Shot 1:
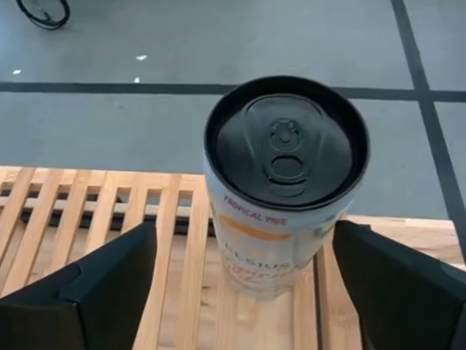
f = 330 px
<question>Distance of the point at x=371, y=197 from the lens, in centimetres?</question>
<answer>about 143.9 cm</answer>
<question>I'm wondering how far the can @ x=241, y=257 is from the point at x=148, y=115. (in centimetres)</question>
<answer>about 162.6 cm</answer>
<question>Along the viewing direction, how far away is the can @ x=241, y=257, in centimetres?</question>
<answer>about 13.5 cm</answer>
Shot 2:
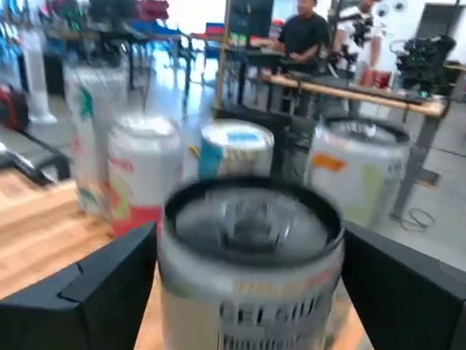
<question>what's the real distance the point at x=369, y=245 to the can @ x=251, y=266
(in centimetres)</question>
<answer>about 3.5 cm</answer>
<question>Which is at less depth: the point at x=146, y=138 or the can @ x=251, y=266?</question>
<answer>the can @ x=251, y=266</answer>
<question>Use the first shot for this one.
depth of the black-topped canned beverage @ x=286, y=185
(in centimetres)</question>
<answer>about 10.1 cm</answer>
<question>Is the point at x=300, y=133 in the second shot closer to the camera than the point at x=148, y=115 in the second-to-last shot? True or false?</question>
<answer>false</answer>
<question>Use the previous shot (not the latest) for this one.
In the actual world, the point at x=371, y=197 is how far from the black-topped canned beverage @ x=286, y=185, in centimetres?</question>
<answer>about 146.3 cm</answer>
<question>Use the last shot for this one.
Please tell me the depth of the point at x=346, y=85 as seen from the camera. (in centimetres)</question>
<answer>about 240.5 cm</answer>
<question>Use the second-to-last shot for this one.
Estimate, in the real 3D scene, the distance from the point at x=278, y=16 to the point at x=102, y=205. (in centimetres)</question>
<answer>about 208.6 cm</answer>
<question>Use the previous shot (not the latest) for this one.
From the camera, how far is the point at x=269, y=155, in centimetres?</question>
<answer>about 10.5 cm</answer>
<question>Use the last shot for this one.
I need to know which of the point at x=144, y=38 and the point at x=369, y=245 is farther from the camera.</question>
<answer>the point at x=144, y=38</answer>
